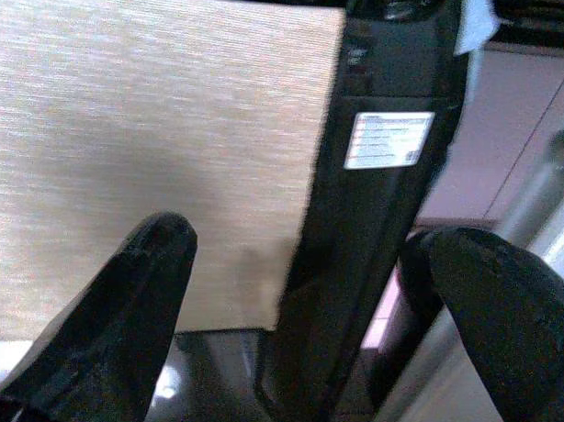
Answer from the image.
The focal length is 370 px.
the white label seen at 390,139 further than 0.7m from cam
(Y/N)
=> N
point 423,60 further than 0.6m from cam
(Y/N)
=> N
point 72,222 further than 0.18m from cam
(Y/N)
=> Y
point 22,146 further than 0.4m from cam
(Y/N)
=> N
